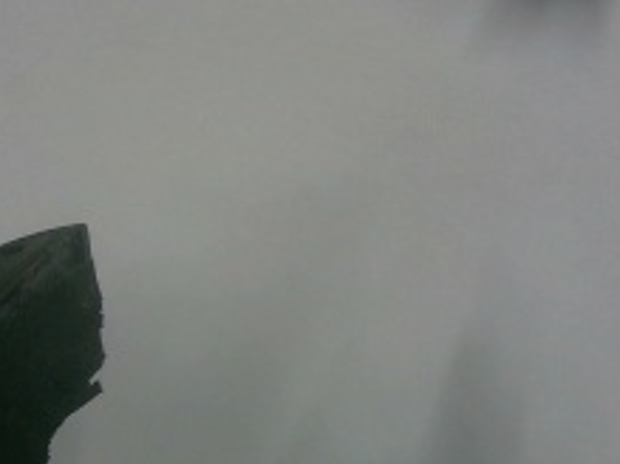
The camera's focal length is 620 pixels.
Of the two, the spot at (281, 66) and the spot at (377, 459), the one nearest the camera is the spot at (377, 459).
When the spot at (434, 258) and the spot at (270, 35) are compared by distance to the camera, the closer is the spot at (434, 258).
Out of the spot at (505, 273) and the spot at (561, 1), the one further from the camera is the spot at (561, 1).
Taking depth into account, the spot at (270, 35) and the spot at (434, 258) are 124 millimeters apart.
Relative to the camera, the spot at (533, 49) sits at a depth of 263 millimeters.
